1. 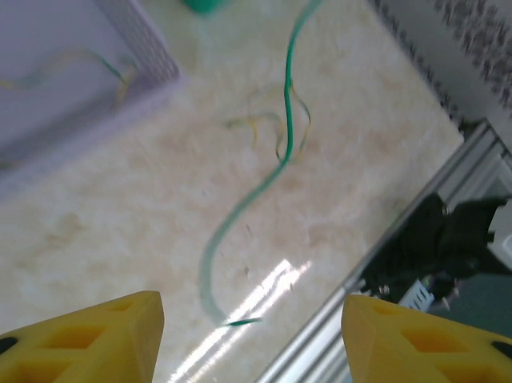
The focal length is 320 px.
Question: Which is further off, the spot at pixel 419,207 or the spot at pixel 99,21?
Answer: The spot at pixel 419,207

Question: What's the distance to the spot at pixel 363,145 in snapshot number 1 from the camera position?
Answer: 49.0 cm

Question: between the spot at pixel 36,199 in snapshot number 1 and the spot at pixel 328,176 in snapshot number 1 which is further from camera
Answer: The spot at pixel 328,176 in snapshot number 1

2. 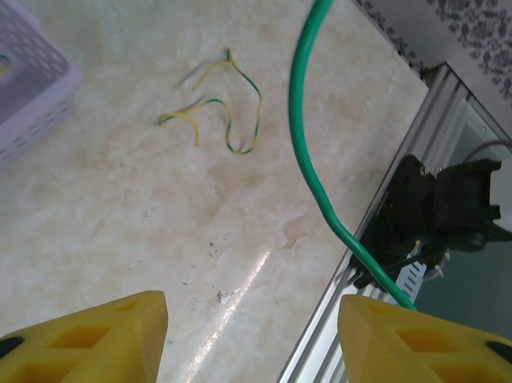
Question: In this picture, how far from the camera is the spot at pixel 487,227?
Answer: 29.1 cm

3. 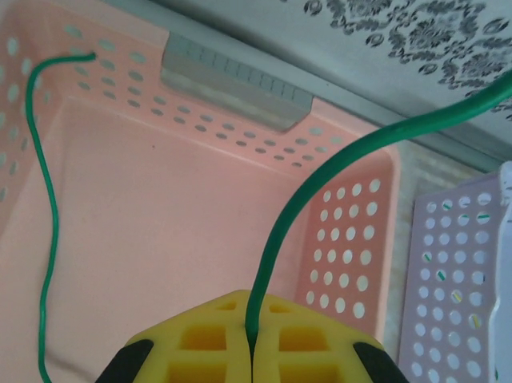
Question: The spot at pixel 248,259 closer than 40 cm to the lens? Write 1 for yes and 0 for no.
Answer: 1

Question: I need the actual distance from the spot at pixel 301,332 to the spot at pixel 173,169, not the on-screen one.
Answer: 16.5 cm

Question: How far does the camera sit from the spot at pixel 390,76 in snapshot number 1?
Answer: 53.4 cm

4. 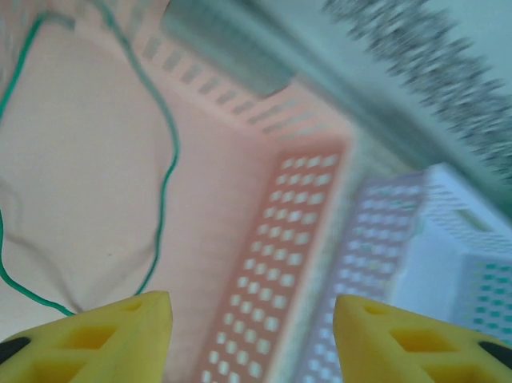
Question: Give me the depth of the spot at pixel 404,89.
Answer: 33.0 cm

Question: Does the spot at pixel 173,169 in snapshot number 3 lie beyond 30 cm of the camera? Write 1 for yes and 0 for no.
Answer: 0

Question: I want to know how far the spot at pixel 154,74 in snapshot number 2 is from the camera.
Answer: 33.4 cm

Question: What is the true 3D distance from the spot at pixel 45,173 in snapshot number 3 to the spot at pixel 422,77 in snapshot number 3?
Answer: 31.1 cm

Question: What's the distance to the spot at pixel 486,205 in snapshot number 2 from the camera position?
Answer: 29.2 cm

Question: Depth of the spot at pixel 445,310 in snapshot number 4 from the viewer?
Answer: 42.2 cm

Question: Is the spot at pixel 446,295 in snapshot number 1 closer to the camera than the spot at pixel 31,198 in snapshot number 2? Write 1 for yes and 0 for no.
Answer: 0

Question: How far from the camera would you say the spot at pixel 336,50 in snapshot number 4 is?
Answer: 30.9 cm

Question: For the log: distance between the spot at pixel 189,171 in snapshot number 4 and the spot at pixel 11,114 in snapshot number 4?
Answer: 11.6 cm

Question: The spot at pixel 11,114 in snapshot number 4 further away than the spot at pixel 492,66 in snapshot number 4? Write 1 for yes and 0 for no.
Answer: 0

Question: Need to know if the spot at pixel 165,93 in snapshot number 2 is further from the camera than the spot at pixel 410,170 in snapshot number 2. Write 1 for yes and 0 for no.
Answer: 0

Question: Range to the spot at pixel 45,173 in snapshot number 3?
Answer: 18.6 cm

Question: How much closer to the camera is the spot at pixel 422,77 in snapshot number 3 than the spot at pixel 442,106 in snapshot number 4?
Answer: 4.8 cm

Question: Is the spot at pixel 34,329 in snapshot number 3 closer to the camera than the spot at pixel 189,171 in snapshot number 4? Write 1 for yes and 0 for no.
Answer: 1

